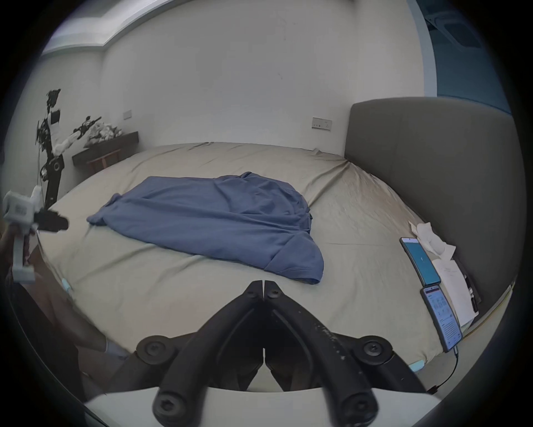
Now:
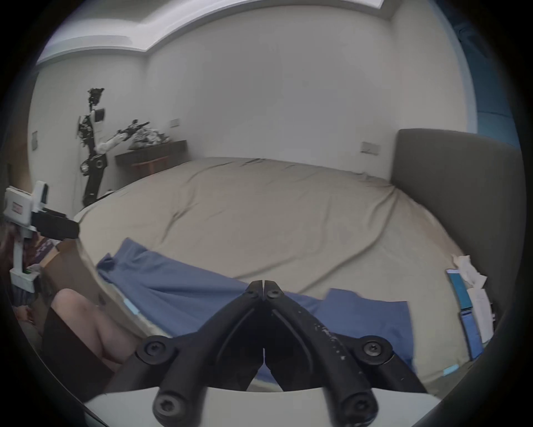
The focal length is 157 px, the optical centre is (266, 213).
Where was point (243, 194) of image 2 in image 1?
[177, 175]
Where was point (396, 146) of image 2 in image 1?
[349, 121]
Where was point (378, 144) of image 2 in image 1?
[330, 120]
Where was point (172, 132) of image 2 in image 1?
[125, 124]
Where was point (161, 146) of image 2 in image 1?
[114, 140]
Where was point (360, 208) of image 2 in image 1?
[298, 178]
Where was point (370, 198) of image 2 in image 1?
[314, 169]
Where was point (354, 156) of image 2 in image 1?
[305, 133]
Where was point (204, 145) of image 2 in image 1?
[155, 134]
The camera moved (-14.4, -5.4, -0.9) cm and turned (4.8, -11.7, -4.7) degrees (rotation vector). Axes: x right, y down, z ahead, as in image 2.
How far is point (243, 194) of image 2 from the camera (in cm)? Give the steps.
Match in image 1: (177, 175)
Lens distortion: too large to triangulate
Depth ≈ 70.3 cm
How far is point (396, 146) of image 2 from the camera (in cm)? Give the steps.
Match in image 1: (349, 121)
Lens distortion: too large to triangulate
Depth ≈ 100.4 cm
